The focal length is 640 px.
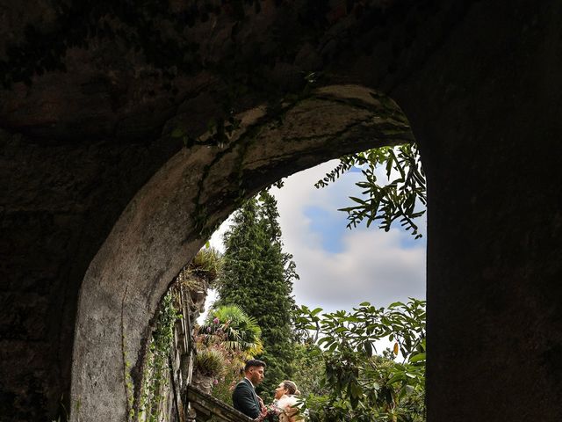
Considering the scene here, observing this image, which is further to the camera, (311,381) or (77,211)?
(311,381)

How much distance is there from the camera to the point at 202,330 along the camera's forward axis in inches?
582

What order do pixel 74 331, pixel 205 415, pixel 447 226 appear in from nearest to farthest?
pixel 447 226, pixel 74 331, pixel 205 415

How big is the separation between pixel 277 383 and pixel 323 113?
17582 millimetres

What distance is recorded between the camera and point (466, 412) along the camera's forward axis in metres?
1.46

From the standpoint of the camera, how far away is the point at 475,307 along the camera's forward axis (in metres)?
1.49

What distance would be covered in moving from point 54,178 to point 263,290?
18.5 metres

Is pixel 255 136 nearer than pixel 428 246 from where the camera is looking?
No

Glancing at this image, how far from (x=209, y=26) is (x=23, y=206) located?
1057 millimetres

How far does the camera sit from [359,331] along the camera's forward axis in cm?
339

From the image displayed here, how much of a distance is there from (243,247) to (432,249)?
19789 millimetres

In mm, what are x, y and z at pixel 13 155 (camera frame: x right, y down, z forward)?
(-1118, -233, 2693)

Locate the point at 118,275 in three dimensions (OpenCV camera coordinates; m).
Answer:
(-0.68, 0.27, 2.72)

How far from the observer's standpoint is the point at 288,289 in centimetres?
2155

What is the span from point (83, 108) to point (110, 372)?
1.10 metres

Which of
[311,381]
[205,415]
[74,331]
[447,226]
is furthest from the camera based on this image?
[311,381]

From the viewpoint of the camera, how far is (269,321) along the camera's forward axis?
2055 cm

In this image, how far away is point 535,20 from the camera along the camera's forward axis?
5.01 feet

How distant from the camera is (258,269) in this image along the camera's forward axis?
826 inches

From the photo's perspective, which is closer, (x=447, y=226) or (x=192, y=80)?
(x=447, y=226)

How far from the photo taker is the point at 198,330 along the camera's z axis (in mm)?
13383

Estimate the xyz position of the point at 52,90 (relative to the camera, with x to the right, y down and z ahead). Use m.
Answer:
(-0.92, -0.49, 2.60)

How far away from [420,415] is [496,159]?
7.30 ft
